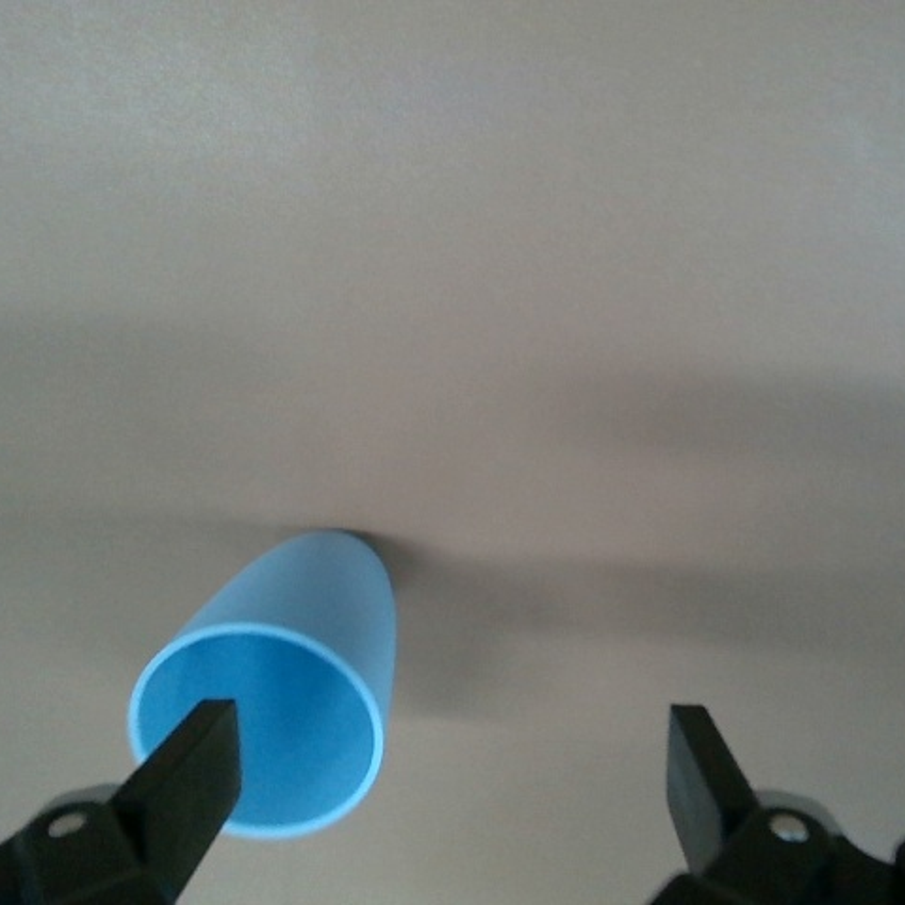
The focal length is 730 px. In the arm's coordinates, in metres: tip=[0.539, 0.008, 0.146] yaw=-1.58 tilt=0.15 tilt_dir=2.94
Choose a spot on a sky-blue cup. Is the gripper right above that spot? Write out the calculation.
Sky-blue cup: pixel (304, 687)
Where the gripper would land: (489, 505)
Gap right in the image: about -0.073 m
Gap up in the image: about -0.063 m
Image right, in the arm's axes = (cos(yaw), sin(yaw)) = (cos(-1.58), sin(-1.58)) = (-0.009, -1.000)
Image up, in the arm's axes = (-sin(yaw), cos(yaw)) = (1.000, -0.009)
Move = gap right * image right + gap up * image up = -0.073 * (-0.009, -1.000) + (-0.063) * (1.000, -0.009) = (-0.062, 0.074) m
Target = tip + move = (0.539, 0.008) + (-0.062, 0.074) = (0.477, 0.082) m
Length of the move = sqrt((-0.062)^2 + 0.074^2) = 0.097 m
Lined up (within 0.02 m)? 0.097 >= 0.02, so no
